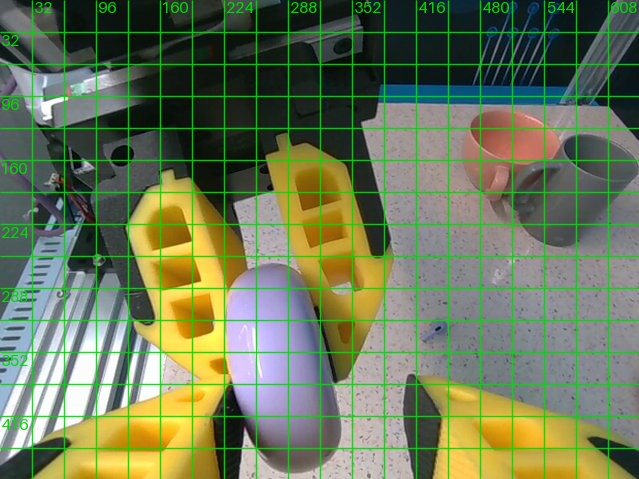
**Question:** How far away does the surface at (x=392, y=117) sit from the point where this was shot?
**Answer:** 26.3 inches

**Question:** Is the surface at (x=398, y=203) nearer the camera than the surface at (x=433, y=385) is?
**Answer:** no

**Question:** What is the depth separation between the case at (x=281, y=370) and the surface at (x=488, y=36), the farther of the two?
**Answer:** 24.3 inches

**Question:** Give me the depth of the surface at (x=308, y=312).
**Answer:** 3.4 inches

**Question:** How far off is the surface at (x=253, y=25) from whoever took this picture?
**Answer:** 4.6 inches

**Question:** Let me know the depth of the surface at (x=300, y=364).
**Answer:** 3.1 inches

